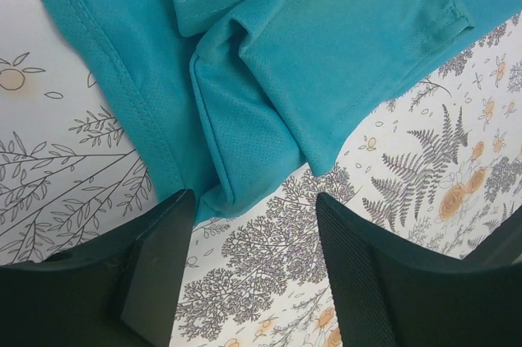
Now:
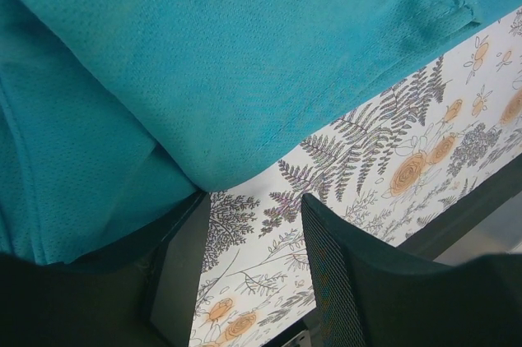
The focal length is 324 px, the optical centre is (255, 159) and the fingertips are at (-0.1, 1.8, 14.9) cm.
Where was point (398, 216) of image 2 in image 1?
[450, 239]
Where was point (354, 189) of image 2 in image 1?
[413, 216]
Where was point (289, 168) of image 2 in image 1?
[368, 202]
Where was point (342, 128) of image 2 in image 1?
[400, 172]
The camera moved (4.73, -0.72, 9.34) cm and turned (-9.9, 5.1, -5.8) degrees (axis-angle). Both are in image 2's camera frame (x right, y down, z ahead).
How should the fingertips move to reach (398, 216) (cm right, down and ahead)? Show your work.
Match in image 1: (450, 239)
Lens distortion: small
With the camera's turn undone = (450, 239) rotated by (9.9, -5.1, 5.8) degrees = (402, 196)
Shift in y = 196 - 216 = -20 px
Pixels from centre = 196 - 159 = 37 px
Depth = (focal length * move down - pixels from centre * move ahead) / shift = (324 * (-0.72) - 37 * 9.34) / (-20) = (-233.28 - 345.58) / (-20) = -578.86 / (-20) = 28.9 cm
Right of the camera = (x - centre x) * depth / focal length = (398 - 255) * 28.9 / 324 = 12.8 cm
Down from the camera = (y - centre y) * depth / focal length = (216 - 159) * 28.9 / 324 = 5.1 cm
From the fingertips = (right, down, depth) - fingertips = (12.8, 5.1, 28.9) - (-0.1, 1.8, 14.9) = (12.9, 3.3, 14.0) cm
Would the fingertips close on that exact spot? no
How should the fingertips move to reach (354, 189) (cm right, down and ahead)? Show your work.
Match in image 1: (413, 216)
Lens distortion: small
With the camera's turn undone = (413, 216) rotated by (9.9, -5.1, 5.8) degrees = (373, 172)
Shift in x = 373 - 354 = 19 px
Pixels from centre = 373 - 255 = 118 px
Depth = (focal length * move right - pixels from centre * move ahead) / shift = (324 * 4.73 - 118 * 9.34) / 19 = (1532.52 - 1102.12) / 19 = 430.4 / 19 = 22.7 cm
Right of the camera = (x - centre x) * depth / focal length = (354 - 255) * 22.7 / 324 = 6.9 cm
Down from the camera = (y - centre y) * depth / focal length = (189 - 159) * 22.7 / 324 = 2.1 cm
From the fingertips = (right, down, depth) - fingertips = (6.9, 2.1, 22.7) - (-0.1, 1.8, 14.9) = (7.0, 0.3, 7.8) cm
Would the fingertips close on that exact spot? no
